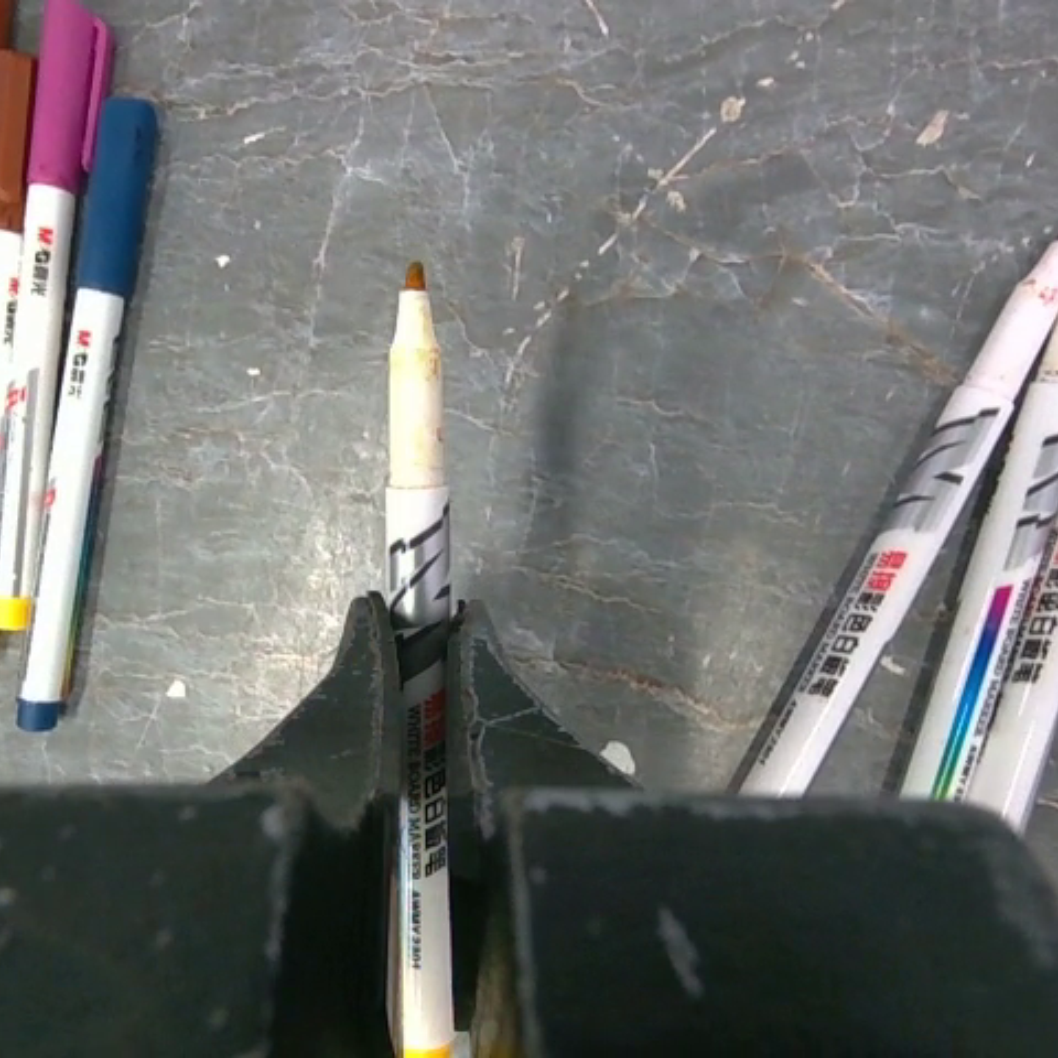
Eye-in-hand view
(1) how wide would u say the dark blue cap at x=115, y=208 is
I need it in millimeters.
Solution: roughly 12 mm
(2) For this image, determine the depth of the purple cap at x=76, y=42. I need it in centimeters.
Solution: roughly 19 cm
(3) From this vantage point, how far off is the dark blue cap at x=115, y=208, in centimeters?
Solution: roughly 19 cm
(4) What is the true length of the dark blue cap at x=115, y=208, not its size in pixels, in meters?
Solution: roughly 0.04 m
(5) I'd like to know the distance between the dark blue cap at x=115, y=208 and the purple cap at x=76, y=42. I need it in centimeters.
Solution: roughly 4 cm
